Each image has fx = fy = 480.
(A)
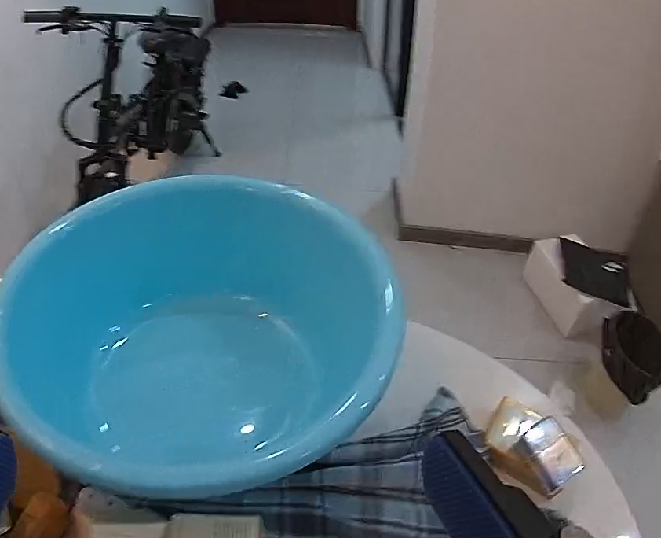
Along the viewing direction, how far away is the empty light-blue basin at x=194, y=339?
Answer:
0.41 m
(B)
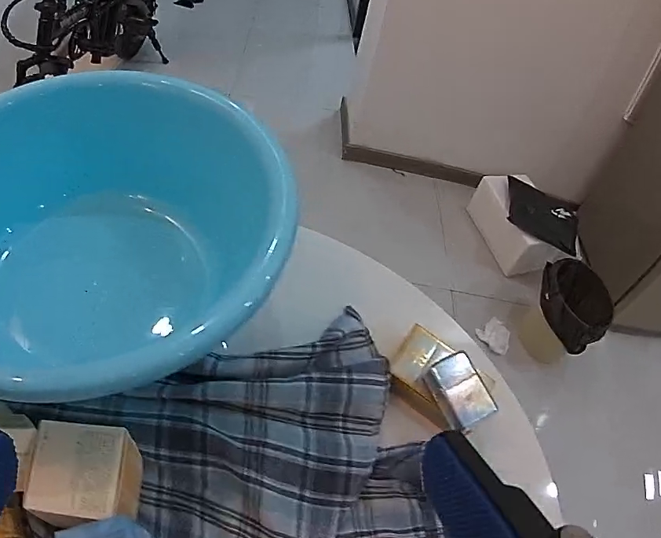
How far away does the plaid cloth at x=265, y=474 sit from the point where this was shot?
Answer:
0.30 m
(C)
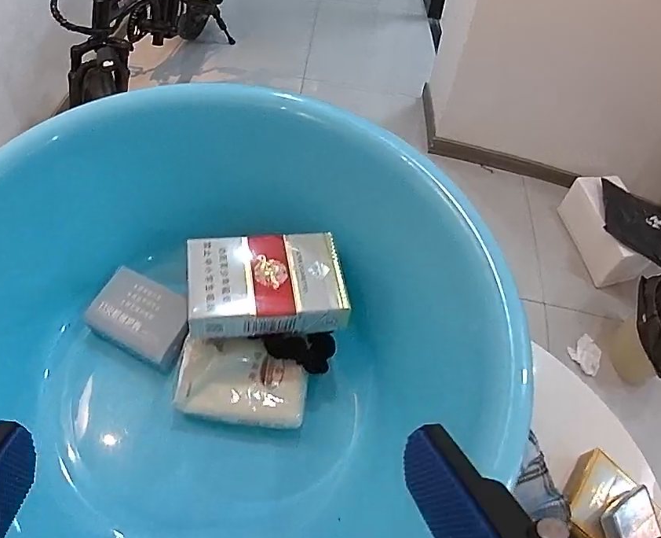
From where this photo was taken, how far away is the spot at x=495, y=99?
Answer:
1.33 m
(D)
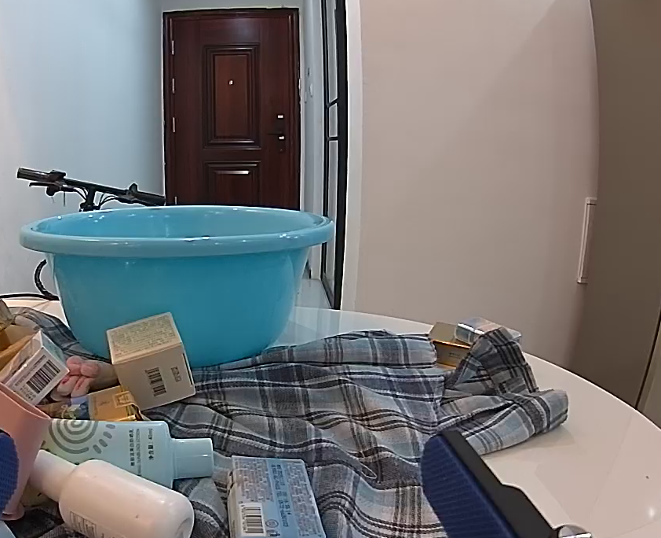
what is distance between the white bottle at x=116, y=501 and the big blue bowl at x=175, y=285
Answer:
0.19 m
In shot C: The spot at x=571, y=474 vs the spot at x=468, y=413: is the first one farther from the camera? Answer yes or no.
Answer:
yes
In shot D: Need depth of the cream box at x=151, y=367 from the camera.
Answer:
0.30 m
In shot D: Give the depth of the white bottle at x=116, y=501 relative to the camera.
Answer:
0.18 m
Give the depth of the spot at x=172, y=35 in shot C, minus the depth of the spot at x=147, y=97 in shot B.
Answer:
1.07 m
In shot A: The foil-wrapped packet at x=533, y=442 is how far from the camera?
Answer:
0.35 m
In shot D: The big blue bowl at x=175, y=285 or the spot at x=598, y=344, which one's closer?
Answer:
the big blue bowl at x=175, y=285
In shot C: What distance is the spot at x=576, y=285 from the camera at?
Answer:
1.31 m
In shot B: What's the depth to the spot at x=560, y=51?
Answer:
1.27 m
